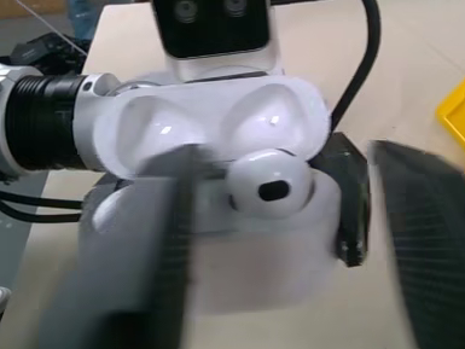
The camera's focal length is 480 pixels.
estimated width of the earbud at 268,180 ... 19 millimeters.
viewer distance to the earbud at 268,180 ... 103 millimeters.
